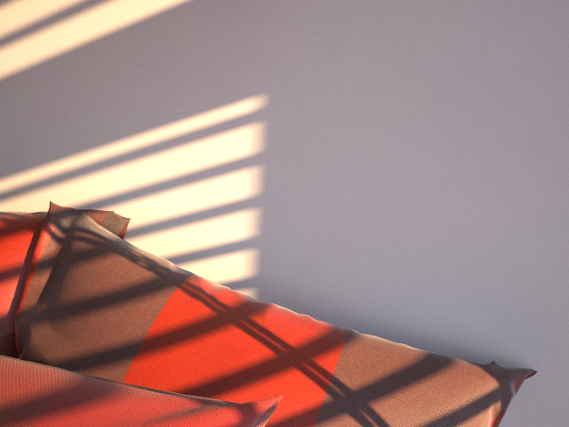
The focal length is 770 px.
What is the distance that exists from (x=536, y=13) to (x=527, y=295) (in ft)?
1.30

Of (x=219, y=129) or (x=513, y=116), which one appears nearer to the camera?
(x=513, y=116)

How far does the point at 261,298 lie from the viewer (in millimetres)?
1318

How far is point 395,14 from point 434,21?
0.06 metres

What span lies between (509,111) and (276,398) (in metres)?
0.55

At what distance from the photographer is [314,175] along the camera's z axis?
124cm

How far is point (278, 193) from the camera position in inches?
50.0

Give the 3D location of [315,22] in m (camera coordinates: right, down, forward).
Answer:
(0.05, -0.29, 1.19)

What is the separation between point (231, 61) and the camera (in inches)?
49.7

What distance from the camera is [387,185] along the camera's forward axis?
1189 millimetres

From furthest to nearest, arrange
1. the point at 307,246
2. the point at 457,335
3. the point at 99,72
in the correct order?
1. the point at 99,72
2. the point at 307,246
3. the point at 457,335

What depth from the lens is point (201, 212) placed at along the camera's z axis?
134 cm

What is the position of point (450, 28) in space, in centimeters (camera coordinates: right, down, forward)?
(23, -26, 111)

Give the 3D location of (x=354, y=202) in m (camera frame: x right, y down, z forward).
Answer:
(0.11, -0.02, 1.22)

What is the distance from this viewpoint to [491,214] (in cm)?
113

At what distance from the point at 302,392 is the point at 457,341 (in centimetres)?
32

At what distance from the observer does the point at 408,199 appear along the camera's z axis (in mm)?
1179

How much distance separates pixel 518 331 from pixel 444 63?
41cm

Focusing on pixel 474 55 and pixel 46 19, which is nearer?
pixel 474 55

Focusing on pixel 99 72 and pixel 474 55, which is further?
pixel 99 72

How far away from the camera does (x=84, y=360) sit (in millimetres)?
1030

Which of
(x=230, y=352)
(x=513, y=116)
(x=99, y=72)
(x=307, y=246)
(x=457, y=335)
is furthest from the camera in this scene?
(x=99, y=72)

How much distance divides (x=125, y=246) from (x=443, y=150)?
1.64ft
